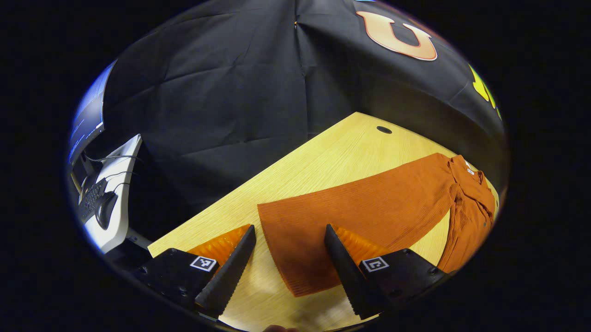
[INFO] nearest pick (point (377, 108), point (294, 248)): Point (294, 248).
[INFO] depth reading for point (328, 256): 11 centimeters.
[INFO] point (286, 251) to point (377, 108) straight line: 58 centimeters.
